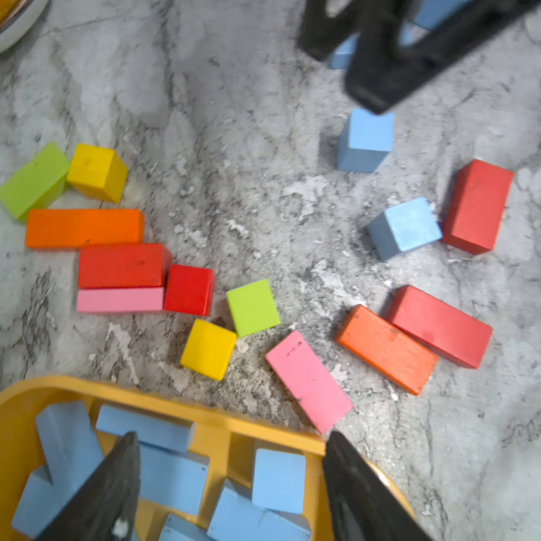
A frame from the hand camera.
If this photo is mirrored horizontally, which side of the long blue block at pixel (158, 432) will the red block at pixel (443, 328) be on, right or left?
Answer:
left
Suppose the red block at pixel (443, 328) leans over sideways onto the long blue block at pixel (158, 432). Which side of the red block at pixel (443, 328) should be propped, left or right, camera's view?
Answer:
left
